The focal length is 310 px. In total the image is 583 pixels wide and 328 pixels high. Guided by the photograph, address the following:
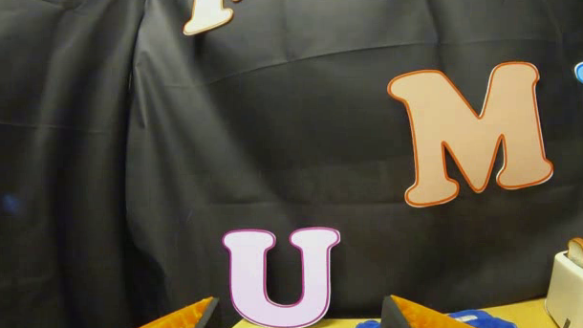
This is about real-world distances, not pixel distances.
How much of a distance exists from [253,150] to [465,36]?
58.0 centimetres

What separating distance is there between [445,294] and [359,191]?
0.340 m

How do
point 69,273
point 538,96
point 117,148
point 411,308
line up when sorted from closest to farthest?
point 411,308, point 538,96, point 69,273, point 117,148

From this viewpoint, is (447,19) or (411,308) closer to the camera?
(411,308)

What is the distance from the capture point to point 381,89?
0.610 meters

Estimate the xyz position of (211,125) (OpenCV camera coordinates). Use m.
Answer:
(-0.203, -0.110, 0.752)

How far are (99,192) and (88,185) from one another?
0.041 m

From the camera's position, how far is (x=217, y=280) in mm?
743

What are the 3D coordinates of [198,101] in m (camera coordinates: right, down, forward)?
(-0.250, -0.188, 0.776)

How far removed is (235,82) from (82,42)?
0.516 m

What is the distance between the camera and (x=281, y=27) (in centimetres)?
71.5

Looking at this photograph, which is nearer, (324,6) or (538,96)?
(538,96)

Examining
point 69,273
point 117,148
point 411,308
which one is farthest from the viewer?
point 117,148

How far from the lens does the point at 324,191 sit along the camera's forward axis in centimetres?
65.0

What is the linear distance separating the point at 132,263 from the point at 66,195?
0.321 meters

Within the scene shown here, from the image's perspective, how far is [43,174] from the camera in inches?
22.45

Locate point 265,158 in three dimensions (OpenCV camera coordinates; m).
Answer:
(-0.060, -0.015, 0.698)

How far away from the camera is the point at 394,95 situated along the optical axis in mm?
588

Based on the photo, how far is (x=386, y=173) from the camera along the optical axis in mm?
607

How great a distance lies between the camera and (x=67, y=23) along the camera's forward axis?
0.641m

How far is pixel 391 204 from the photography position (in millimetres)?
605

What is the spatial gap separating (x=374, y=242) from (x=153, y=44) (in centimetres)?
90.4
